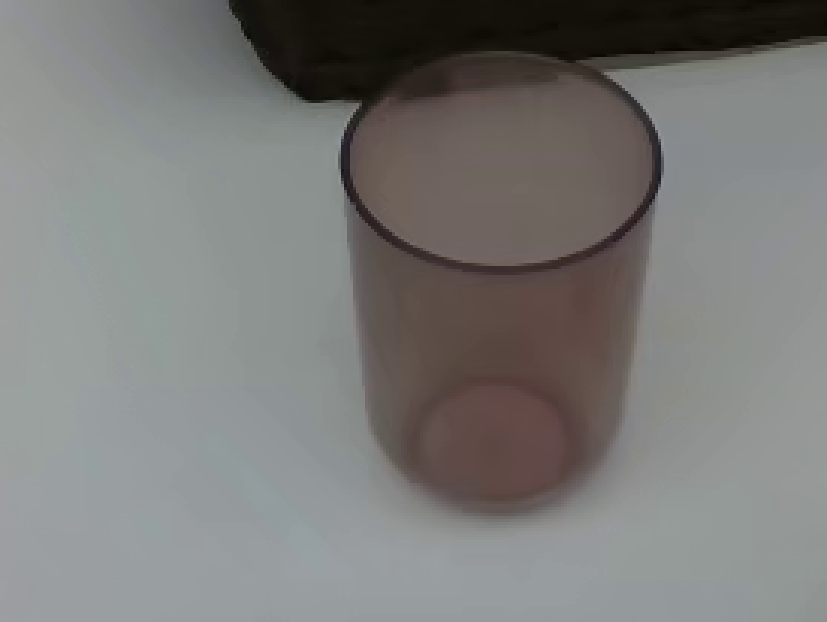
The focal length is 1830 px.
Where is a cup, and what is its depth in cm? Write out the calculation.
Pixel: (502, 173)
Edges: (448, 496), (518, 55)
Span in the image = √((518 - 448)² + (496 - 55)²) = 447 px
True span ≈ 10.9 cm
Distance = focal length × true span / span in the image = 1830 × 10.9 / 447 = 44.6 cm
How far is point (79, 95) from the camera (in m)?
0.563
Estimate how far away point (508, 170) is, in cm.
43.0
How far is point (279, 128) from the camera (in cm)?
55.1
